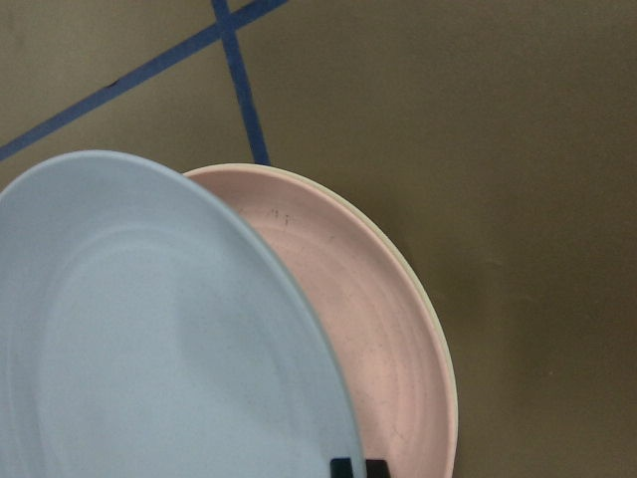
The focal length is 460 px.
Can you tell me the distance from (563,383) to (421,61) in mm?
162

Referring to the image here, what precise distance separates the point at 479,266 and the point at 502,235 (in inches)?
0.69

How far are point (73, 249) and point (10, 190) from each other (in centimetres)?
3.7

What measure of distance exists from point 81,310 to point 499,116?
0.697 ft

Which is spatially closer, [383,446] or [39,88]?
[383,446]

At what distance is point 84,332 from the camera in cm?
21.7

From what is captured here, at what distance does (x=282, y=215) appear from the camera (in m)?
0.231

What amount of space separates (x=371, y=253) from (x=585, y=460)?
134 mm

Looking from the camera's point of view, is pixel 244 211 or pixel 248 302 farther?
pixel 244 211

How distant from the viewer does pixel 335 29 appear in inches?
9.24

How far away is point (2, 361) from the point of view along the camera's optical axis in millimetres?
233

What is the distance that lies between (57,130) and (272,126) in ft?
0.582

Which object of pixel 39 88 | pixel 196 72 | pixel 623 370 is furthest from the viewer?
pixel 39 88

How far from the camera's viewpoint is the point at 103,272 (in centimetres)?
21.1

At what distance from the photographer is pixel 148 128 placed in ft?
0.960

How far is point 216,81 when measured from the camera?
0.268m

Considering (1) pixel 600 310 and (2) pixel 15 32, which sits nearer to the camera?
(1) pixel 600 310

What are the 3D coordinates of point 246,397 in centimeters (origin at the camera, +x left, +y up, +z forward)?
(3.1, -6.8, 19.4)

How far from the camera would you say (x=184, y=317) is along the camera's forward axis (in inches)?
7.86

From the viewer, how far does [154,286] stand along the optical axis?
204 millimetres

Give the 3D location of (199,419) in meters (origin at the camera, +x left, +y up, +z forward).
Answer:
(0.050, -0.077, 0.193)

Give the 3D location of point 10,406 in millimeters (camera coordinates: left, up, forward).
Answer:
(158, -87, 234)

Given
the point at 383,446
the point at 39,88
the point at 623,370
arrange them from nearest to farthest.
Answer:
the point at 623,370 < the point at 383,446 < the point at 39,88
